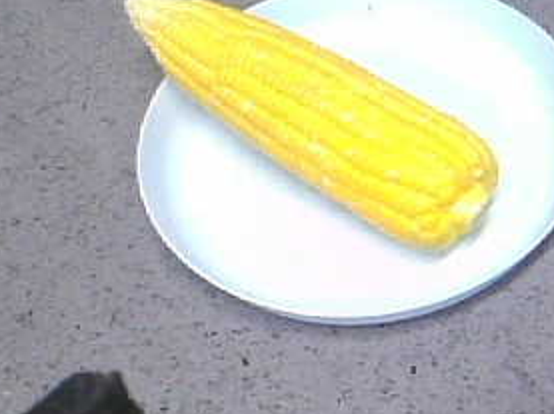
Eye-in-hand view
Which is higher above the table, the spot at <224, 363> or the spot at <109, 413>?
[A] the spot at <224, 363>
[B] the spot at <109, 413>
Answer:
B
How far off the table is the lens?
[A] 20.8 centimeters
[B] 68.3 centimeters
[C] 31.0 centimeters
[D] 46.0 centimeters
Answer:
C
